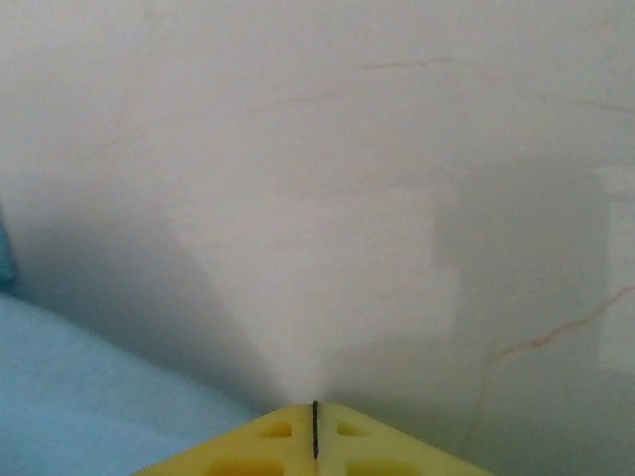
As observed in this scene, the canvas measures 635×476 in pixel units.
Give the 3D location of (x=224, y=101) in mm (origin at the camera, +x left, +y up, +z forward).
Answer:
(19, 28, 103)

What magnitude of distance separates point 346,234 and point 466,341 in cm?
2.9

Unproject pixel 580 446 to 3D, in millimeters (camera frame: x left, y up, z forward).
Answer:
(-43, -34, 81)

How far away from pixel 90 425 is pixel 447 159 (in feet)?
0.30

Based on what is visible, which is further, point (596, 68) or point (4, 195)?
point (4, 195)

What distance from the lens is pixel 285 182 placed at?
99 millimetres

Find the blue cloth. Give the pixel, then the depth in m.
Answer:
(6, 430), 0.113 m

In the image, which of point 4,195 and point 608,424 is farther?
point 4,195

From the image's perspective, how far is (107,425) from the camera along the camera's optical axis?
4.12 inches

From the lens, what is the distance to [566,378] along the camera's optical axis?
8.2 centimetres

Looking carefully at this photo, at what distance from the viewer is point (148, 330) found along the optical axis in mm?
110

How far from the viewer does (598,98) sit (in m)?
0.08

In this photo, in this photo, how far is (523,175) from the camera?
0.08m

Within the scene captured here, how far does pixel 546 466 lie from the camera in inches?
3.27

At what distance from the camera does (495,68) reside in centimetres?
8.6

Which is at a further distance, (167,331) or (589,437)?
(167,331)

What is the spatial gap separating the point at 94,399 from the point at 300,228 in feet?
0.19
